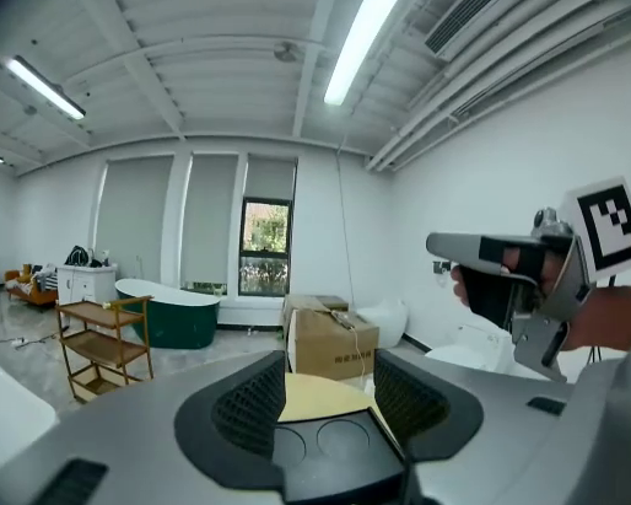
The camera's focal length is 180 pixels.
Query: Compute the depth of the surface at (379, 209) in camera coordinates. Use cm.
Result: Approximately 320.9 cm
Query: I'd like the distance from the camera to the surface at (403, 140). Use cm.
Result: Approximately 235.2 cm
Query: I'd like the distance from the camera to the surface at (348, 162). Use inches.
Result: Approximately 124.1 in
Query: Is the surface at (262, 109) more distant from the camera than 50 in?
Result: Yes
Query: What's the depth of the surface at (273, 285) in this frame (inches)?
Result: Approximately 124.0 in
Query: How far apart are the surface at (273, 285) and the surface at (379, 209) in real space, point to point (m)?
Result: Approximately 2.328 m
